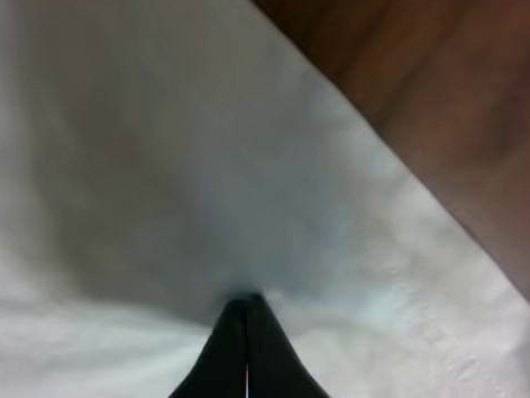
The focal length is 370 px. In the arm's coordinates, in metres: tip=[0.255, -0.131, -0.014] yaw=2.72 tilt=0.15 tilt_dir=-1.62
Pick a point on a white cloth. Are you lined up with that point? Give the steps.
White cloth: at (139, 169)
Where the gripper would land: (244, 322)
Gap right in the image ~ -0.024 m
Gap up in the image ~ 0.042 m
Image right, in the arm's axes = (cos(yaw), sin(yaw)) = (cos(2.72), sin(2.72)) = (-0.912, 0.409)
Image up, in the arm's axes = (-sin(yaw), cos(yaw)) = (-0.409, -0.912)
Move = gap right * image right + gap up * image up = -0.024 * (-0.912, 0.409) + 0.042 * (-0.409, -0.912) = (0.005, -0.048) m
Goal = tip + move = (0.255, -0.131) + (0.005, -0.048) = (0.260, -0.179) m
Length of the move = sqrt(0.005**2 + (-0.048)**2) = 0.048 m
Lined up (within 0.02 m)? 0.048 >= 0.02, so no
